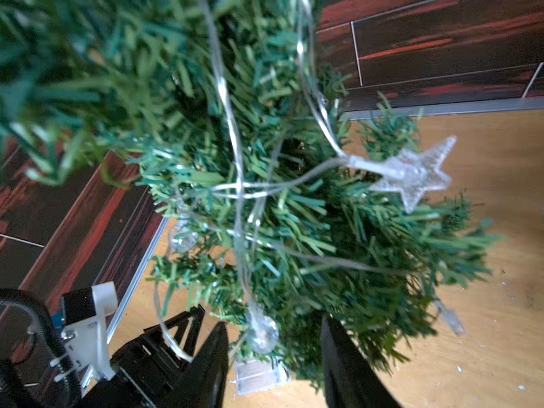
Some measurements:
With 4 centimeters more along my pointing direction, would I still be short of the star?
no
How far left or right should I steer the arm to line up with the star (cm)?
right by 6.1 centimeters
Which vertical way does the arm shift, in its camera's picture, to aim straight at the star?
up
